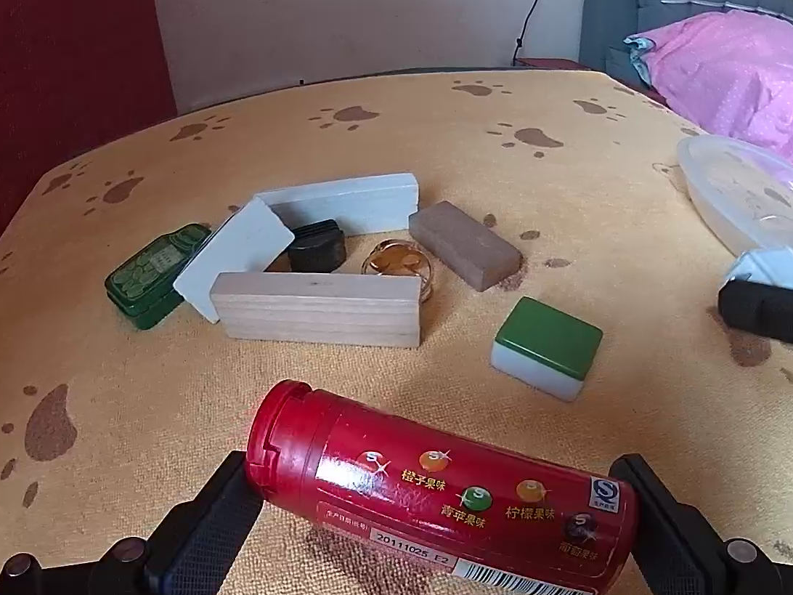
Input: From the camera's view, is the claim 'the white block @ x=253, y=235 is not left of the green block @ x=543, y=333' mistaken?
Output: yes
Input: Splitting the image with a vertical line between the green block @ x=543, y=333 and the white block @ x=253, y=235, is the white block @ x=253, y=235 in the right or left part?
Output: left
